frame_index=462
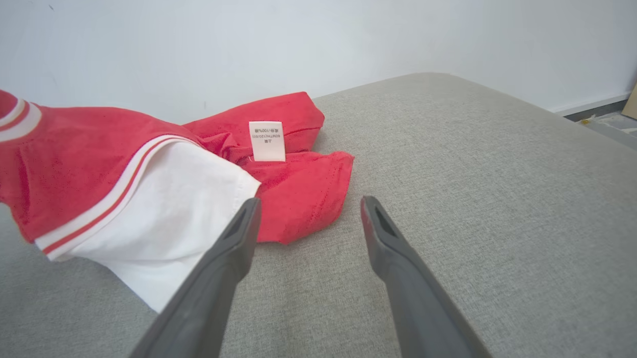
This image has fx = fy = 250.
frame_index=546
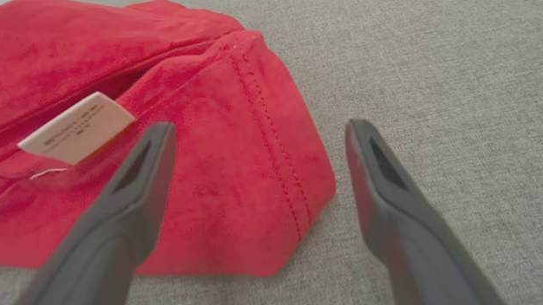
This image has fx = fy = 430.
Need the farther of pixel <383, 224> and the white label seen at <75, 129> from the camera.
the white label seen at <75, 129>

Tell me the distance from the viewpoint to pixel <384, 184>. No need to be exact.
0.09 m

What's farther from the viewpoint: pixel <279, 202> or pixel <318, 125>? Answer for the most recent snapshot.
pixel <318, 125>

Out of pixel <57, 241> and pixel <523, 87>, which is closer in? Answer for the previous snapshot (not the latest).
pixel <57, 241>

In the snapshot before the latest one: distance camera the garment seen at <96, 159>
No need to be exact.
0.17 m

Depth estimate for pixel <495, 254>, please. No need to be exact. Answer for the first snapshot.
0.15 m

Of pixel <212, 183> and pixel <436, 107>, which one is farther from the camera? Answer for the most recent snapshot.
pixel <436, 107>

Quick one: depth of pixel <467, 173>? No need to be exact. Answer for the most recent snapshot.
0.16 m

